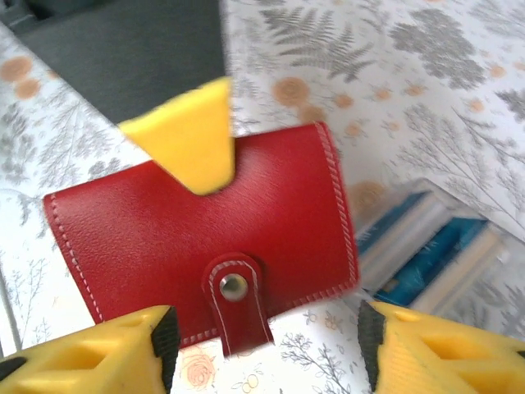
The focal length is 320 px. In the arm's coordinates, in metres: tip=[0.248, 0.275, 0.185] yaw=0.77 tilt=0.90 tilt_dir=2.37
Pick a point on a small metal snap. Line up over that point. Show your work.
Small metal snap: at (234, 285)
Spot straight below the gripper: (271, 327)
Error right in the picture: about -0.013 m
Error up in the picture: about 0.014 m
Picture right, in the arm's axes = (cos(yaw), sin(yaw)) = (cos(0.77), sin(0.77)) = (0.718, 0.696)
Picture up, in the arm's axes = (-sin(yaw), cos(yaw)) = (-0.696, 0.718)
Move = error right * picture right + error up * picture up = -0.013 * (0.718, 0.696) + 0.014 * (-0.696, 0.718) = (-0.019, 0.001) m
Target = tip + move = (0.248, 0.275) + (-0.019, 0.001) = (0.229, 0.276) m
Length of the move = sqrt((-0.019)^2 + 0.001^2) = 0.019 m
Lined up already (within 0.02 m)? 0.019 < 0.02, so yes
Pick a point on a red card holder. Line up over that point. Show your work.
Red card holder: at (243, 254)
Spot straight below the gripper: (271, 327)
Error right in the picture: about -0.010 m
Error up in the picture: about 0.025 m
Picture right, in the arm's axes = (cos(yaw), sin(yaw)) = (cos(0.77), sin(0.77)) = (0.718, 0.696)
Picture up, in the arm's axes = (-sin(yaw), cos(yaw)) = (-0.696, 0.718)
Move = error right * picture right + error up * picture up = -0.010 * (0.718, 0.696) + 0.025 * (-0.696, 0.718) = (-0.025, 0.011) m
Target = tip + move = (0.248, 0.275) + (-0.025, 0.011) = (0.223, 0.286) m
Length of the move = sqrt((-0.025)^2 + 0.011^2) = 0.027 m
Lined up already (within 0.02 m)? 0.027 >= 0.02, so no
